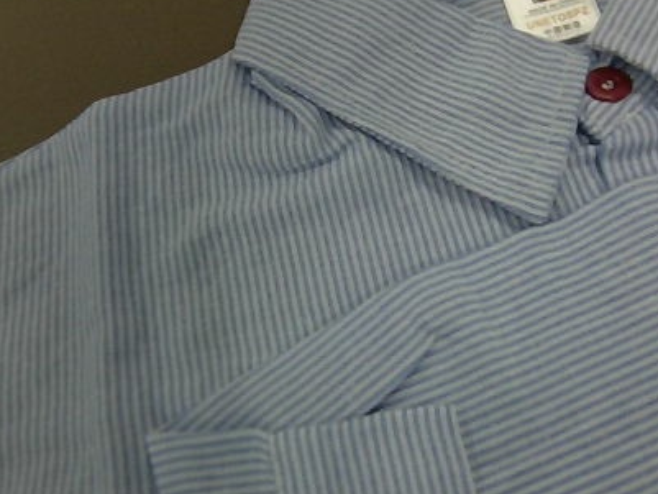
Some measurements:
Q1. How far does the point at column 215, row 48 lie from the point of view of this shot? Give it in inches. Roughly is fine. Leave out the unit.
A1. 10

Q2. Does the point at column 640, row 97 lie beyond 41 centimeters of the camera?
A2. No.

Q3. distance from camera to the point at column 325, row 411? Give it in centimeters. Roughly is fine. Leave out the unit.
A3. 19

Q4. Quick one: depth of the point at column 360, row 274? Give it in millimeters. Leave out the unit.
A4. 200

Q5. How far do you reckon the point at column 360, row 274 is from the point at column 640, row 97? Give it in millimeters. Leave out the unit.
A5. 92

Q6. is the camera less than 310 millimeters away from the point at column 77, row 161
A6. Yes.

